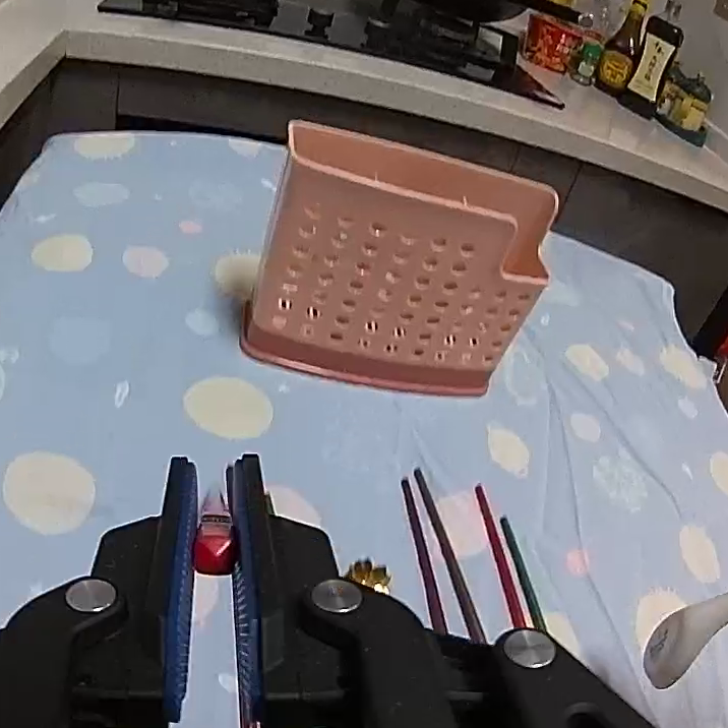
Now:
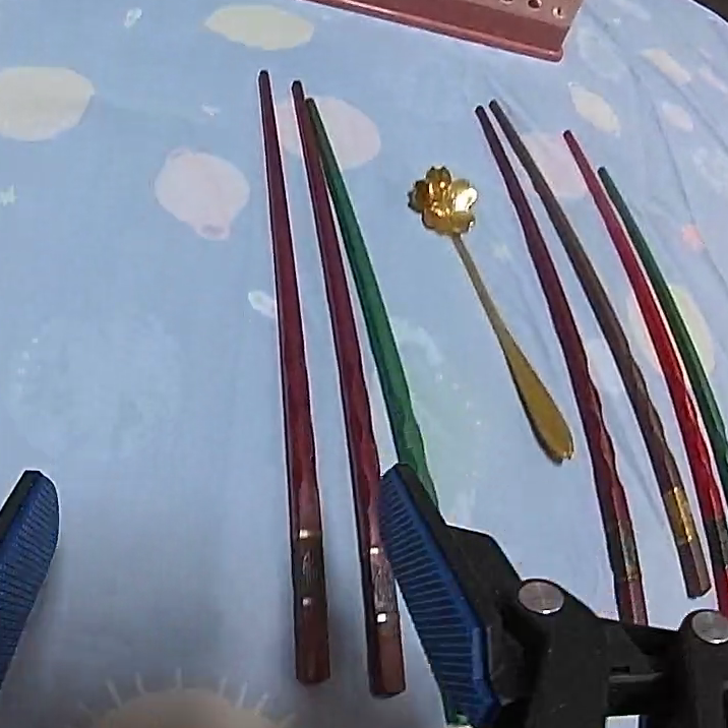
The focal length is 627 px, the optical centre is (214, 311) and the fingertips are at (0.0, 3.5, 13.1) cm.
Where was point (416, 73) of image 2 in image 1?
[356, 447]
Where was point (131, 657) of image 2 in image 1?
out of view
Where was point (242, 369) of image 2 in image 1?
[214, 727]
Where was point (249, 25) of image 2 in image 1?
[219, 407]
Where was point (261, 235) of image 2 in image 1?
[228, 628]
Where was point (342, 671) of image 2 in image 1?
out of view
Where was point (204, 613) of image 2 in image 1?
out of view
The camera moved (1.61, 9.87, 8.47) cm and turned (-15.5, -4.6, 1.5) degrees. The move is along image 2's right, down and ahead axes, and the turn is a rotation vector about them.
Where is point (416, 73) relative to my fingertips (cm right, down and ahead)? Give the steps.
Match in image 1: (356, 447)
Lens distortion: too large to triangulate
Estimated depth: about 28.6 cm
Right of the camera: about 10.1 cm
Down from the camera: about -11.9 cm
Offset = (right, down, depth) - fingertips = (10.1, -11.9, 28.6) - (0.0, 3.5, 13.1) = (10.1, -15.4, 15.5) cm
Between the fingers? no
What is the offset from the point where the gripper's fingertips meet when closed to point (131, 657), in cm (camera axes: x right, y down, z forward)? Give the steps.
Match in image 1: out of view, so can't triangulate
Estimated depth: about 13.6 cm
Right of the camera: about -2.0 cm
Down from the camera: about 8.5 cm
Offset = (right, down, depth) - fingertips = (-2.0, 8.5, 13.6) - (0.0, 3.5, 13.1) = (-2.0, 5.0, 0.5) cm
Between the fingers? no
